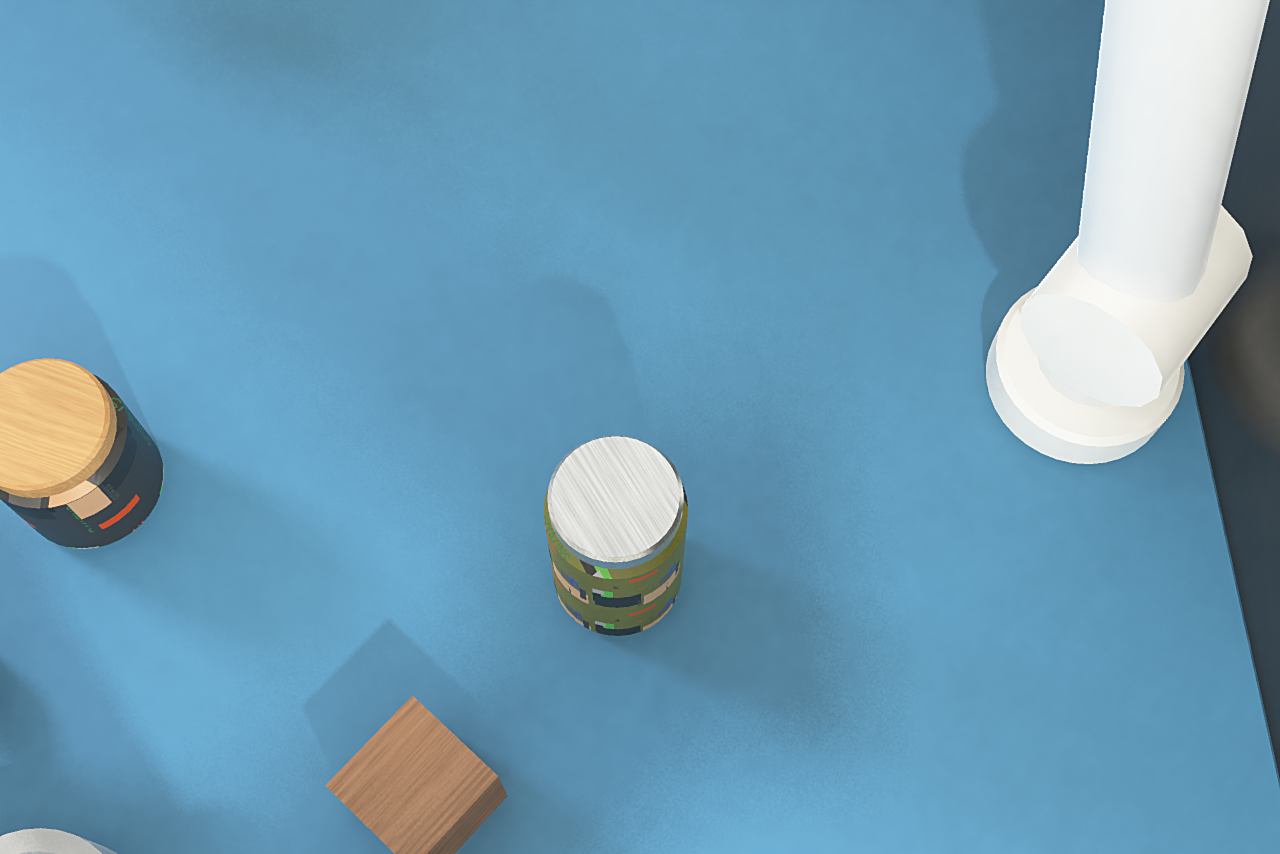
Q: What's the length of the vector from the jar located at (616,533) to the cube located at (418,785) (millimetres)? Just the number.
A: 162
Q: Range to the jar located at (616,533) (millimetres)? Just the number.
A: 716
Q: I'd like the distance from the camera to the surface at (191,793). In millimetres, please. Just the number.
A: 798
